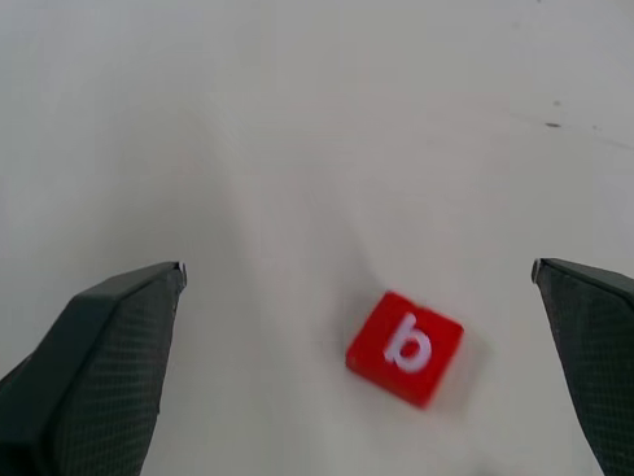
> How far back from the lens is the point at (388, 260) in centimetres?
I'd estimate 19.5cm.
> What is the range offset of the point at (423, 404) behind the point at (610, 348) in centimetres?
About 8.0cm.
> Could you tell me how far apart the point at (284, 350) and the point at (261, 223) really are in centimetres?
Straight line: 5.8cm.
